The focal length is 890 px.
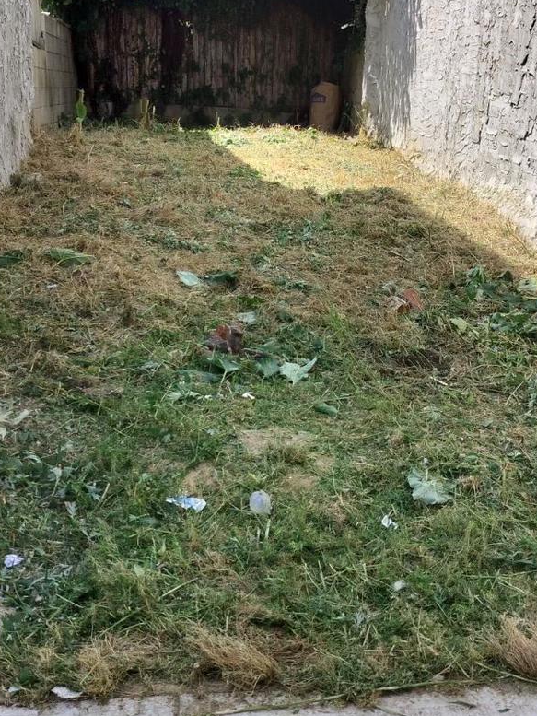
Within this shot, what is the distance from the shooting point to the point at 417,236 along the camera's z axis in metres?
5.77

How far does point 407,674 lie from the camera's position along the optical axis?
2054 millimetres

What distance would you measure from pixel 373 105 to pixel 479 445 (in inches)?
318

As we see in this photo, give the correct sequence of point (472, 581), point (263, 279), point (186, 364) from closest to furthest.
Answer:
1. point (472, 581)
2. point (186, 364)
3. point (263, 279)

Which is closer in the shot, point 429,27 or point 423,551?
point 423,551

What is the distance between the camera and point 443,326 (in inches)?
165

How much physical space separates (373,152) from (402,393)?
652 cm

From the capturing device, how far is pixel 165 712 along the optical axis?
197 cm

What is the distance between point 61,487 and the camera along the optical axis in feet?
9.06

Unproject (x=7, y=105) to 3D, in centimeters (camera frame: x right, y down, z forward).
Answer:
(-183, -178, 632)

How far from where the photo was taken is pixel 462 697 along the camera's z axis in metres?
2.01

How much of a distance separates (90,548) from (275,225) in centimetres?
382

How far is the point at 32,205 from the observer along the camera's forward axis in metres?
5.92

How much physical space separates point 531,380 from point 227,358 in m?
1.29

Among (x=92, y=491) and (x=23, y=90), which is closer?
(x=92, y=491)

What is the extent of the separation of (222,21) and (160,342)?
361 inches

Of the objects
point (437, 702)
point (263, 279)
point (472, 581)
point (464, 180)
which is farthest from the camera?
point (464, 180)

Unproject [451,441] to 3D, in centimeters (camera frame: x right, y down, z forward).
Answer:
(65, 30, 312)

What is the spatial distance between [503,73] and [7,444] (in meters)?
4.73

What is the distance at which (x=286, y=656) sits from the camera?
2127mm

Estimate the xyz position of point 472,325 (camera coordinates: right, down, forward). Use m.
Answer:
(0.99, -0.16, 4.27)

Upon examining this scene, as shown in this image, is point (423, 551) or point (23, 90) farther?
point (23, 90)

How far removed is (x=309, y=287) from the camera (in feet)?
15.4
